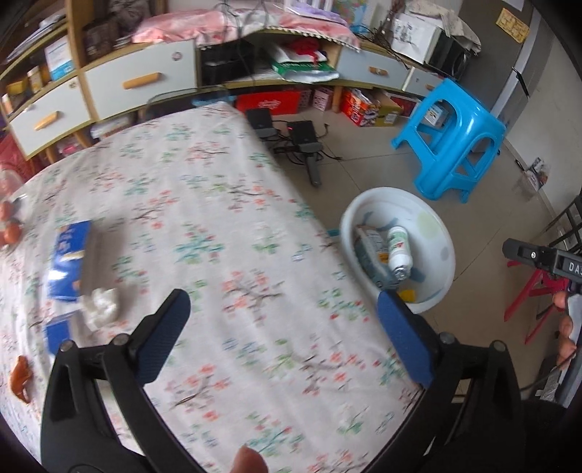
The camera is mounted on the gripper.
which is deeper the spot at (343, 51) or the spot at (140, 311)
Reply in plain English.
The spot at (343, 51), it's more distant.
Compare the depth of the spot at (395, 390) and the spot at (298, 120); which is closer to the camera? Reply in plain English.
Should be the spot at (395, 390).
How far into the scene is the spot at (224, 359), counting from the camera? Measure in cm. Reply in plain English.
Maybe 16.4cm.
